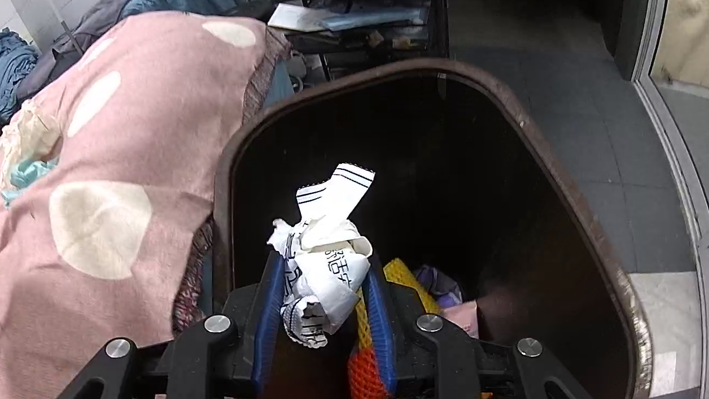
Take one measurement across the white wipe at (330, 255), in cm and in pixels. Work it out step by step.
True span: about 3.1 cm
Opposite edges: (280, 254), (369, 256)
Apparent span = sqrt((369 - 280)^2 + (256 - 254)^2) = 89 px
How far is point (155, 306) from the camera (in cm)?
12.7
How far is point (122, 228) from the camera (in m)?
0.142
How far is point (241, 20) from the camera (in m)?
0.417
